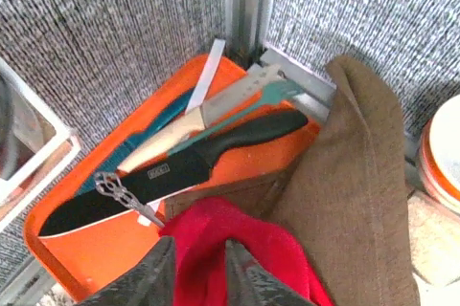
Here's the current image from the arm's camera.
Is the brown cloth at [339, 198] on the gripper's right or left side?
right
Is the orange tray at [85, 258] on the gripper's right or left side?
left
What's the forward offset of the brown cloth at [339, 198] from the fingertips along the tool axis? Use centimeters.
13.7
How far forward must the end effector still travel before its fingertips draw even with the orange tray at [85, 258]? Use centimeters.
11.9
